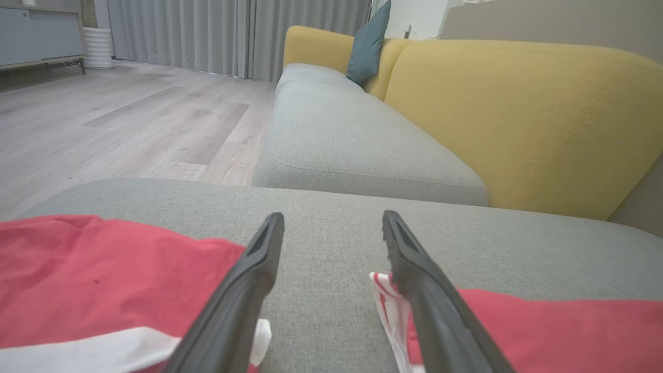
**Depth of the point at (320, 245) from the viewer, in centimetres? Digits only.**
25.3

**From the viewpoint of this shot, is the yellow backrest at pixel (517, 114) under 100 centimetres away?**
yes

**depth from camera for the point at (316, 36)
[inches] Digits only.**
92.8

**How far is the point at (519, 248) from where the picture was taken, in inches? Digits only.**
12.0

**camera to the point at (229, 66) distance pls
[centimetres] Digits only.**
314.3

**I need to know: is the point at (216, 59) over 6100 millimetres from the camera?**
no

